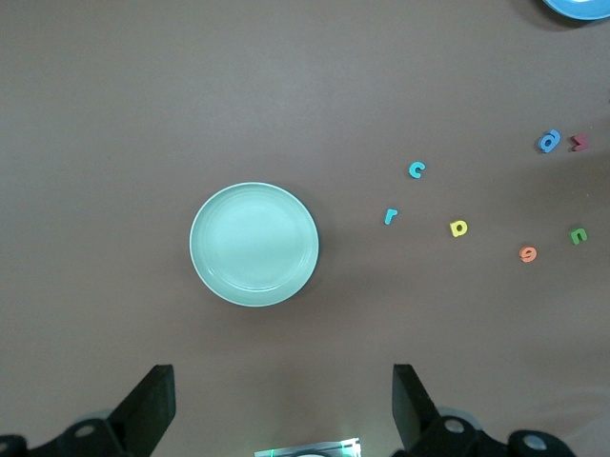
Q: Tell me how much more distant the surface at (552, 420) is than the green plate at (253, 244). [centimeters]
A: 9.6
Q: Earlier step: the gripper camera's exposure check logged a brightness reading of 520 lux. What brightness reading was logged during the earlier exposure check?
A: 520 lux
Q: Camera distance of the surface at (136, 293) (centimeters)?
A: 60.4
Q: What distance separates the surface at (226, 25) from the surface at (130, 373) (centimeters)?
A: 58.4
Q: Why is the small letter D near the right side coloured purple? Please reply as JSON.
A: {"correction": "The letter D is yellow, not purple."}
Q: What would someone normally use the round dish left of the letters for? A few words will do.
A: Serving or holding food
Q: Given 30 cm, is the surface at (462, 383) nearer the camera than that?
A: no
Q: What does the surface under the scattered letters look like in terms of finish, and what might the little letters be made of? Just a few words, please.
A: Plain matte surface; foam or plastic letters
